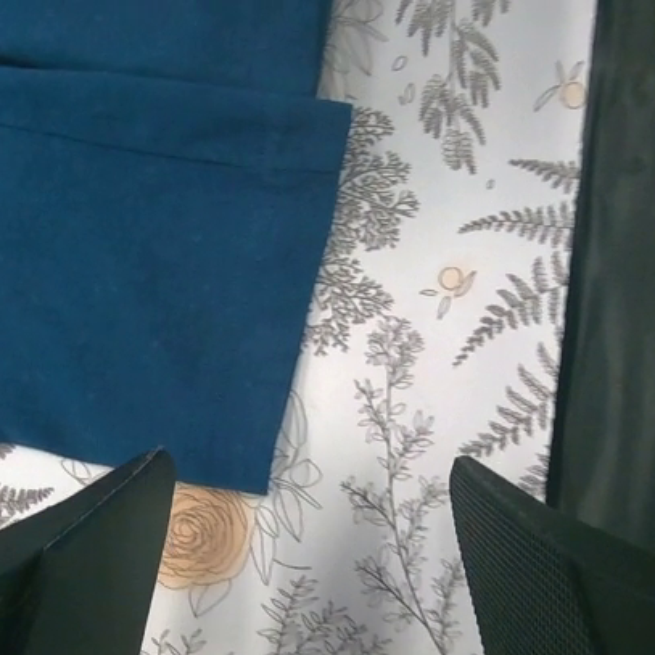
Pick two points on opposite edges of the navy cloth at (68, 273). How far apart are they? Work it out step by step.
True size: about 12.7 cm
Edges: (60, 453), (80, 48)
Size in pixels = sqrt((80 - 60)^2 + (453 - 48)^2) = 405 px
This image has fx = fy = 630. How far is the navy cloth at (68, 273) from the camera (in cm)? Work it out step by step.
Depth = focal length * true size / size in pixels = 630 * 12.7 / 405 = 19.8 cm
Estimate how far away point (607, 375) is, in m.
0.206
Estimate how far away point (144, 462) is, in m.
0.136
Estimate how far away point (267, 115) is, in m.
0.196
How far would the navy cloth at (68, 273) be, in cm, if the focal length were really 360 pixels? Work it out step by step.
Depth = focal length * true size / size in pixels = 360 * 12.7 / 405 = 11.3 cm
